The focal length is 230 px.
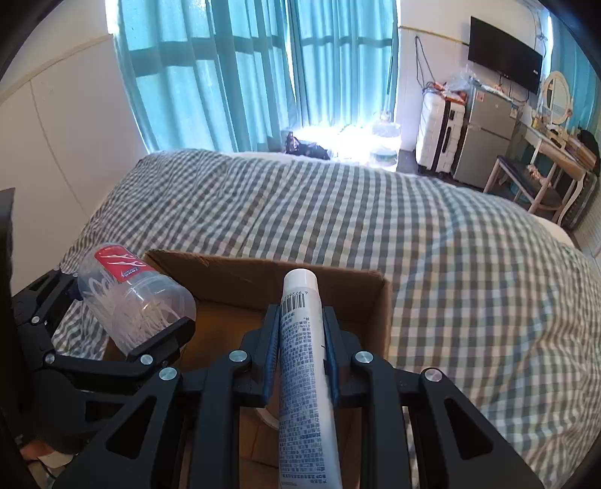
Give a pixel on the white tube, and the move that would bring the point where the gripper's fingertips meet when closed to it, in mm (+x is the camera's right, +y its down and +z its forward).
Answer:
(304,354), offset (1, 4, -43)

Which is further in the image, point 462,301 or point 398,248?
point 398,248

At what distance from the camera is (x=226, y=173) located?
17.57 inches

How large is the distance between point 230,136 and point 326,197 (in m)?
1.154

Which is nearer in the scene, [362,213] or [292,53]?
[362,213]

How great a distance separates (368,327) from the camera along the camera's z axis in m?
0.202

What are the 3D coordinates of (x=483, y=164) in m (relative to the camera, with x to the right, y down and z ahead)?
(1.388, -0.671, 1.259)

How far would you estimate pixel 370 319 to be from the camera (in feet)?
0.634

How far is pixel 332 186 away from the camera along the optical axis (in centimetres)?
36.1

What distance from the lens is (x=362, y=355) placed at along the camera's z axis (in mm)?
76

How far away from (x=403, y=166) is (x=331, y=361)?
6.171 feet

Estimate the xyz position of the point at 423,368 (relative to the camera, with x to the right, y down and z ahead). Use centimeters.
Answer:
(11.8, 11.0, 18.0)

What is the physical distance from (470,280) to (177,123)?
1.194 meters

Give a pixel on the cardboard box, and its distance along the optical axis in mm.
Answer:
(233, 278), 193 mm

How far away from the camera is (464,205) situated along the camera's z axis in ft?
0.836

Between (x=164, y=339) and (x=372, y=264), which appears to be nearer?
(x=164, y=339)

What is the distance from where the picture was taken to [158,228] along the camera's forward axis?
0.356 metres

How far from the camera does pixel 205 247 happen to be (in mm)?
317

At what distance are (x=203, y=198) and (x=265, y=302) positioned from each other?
0.894ft
